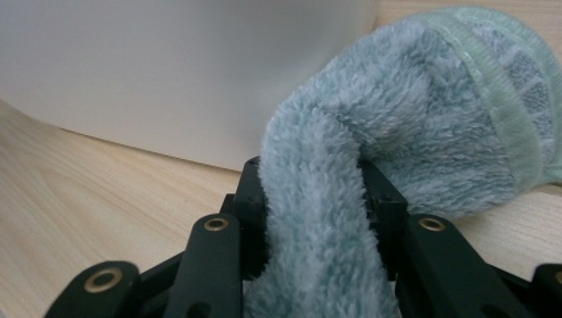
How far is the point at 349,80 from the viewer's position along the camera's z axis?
8.0 cm

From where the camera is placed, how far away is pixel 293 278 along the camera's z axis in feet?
0.20

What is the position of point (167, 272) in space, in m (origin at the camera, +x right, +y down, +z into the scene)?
(-0.026, 0.026, 0.065)

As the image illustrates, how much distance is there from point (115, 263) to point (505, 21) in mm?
120

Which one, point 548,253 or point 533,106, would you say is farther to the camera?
point 548,253

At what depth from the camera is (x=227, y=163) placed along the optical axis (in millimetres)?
159

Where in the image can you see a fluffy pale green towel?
[411,126]

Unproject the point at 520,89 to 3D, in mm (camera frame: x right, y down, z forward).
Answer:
(66, -19, 79)

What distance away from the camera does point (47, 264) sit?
16.3 centimetres

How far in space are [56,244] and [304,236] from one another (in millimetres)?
176

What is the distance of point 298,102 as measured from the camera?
0.266 feet

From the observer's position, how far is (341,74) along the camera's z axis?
0.08m

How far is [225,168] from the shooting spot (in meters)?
0.17

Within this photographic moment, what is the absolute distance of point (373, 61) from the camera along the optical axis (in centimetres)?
8.1

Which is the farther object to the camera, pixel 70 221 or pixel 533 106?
pixel 70 221

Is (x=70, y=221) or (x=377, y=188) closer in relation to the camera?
(x=377, y=188)

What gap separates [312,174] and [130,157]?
162 mm

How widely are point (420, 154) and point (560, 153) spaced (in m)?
0.05
